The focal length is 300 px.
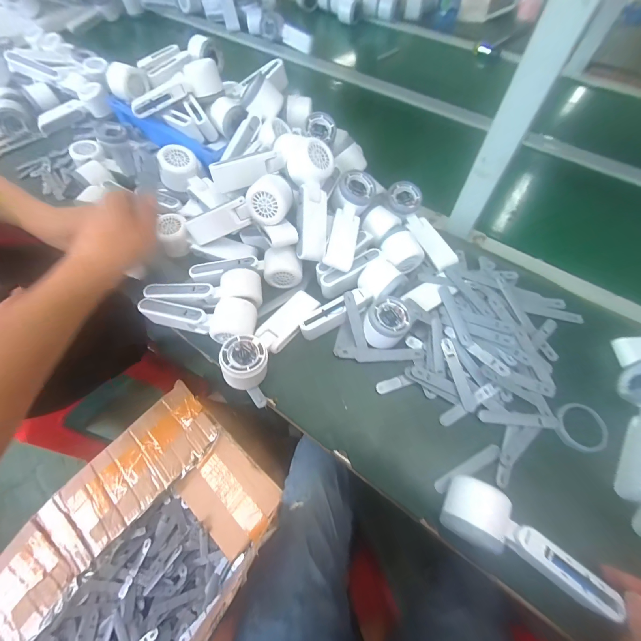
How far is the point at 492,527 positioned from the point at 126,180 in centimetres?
76.5

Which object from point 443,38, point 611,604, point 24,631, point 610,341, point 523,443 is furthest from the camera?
point 443,38

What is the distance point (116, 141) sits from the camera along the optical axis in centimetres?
59.9

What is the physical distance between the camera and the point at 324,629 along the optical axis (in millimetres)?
397

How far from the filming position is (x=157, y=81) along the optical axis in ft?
1.892

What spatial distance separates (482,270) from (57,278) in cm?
52.9

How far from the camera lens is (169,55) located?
0.596 m

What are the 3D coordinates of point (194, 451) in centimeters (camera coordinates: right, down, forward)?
(-23.9, 24.8, 57.3)

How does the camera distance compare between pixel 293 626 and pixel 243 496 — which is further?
pixel 243 496

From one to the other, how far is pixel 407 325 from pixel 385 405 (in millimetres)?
108

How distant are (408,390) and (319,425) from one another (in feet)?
0.411

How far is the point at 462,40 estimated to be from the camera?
2.757 feet

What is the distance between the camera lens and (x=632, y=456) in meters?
0.346

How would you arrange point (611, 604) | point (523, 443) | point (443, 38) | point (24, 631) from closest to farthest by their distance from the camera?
point (611, 604) → point (523, 443) → point (24, 631) → point (443, 38)

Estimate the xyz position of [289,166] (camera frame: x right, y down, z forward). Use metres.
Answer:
(-0.045, -0.224, 0.439)

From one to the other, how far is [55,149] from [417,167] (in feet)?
3.778

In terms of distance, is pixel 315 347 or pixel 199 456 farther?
pixel 199 456

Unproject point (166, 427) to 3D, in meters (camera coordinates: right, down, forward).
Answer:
(-0.305, 0.213, 0.599)

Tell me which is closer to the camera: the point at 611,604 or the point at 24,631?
the point at 611,604

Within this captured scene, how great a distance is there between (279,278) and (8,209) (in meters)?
0.387

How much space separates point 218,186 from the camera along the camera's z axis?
45.7cm

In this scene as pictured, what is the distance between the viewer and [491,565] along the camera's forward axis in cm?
31.8

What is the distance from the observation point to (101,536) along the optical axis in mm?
533
